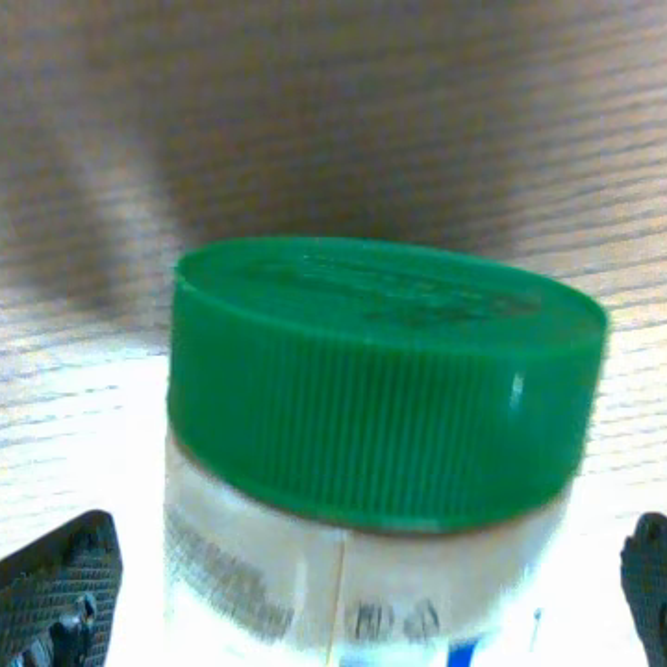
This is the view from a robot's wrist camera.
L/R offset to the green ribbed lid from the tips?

right: 0.3 cm

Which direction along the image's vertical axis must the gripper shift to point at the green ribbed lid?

up

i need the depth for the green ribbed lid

7.0 cm

